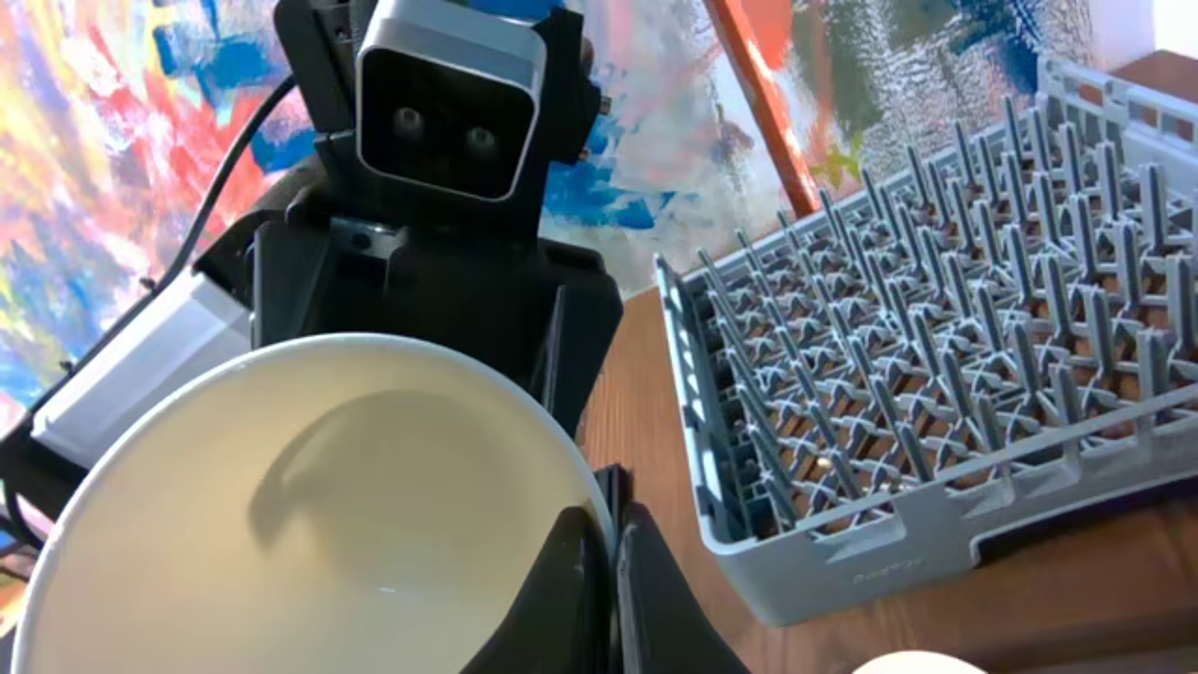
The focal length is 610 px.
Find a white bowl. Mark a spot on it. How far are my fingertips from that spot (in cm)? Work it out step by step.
Where the fingertips would meet: at (592, 557), depth ≈ 9.5 cm
White bowl: at (306, 523), depth ≈ 11.4 cm
Ahead = object depth - fingertip depth = 11.4 - 9.5 = 1.9 cm
Right of the fingertips ≈ -5.4 cm
Down from the fingertips ≈ 0.1 cm
Total distance = sqrt(ahead^2 + right^2 + down^2) = sqrt(1.9^2 + (-5.4)^2 + 0.1^2) = 5.7 cm
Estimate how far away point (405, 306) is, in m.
0.19
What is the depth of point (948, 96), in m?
0.78
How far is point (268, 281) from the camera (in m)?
0.16
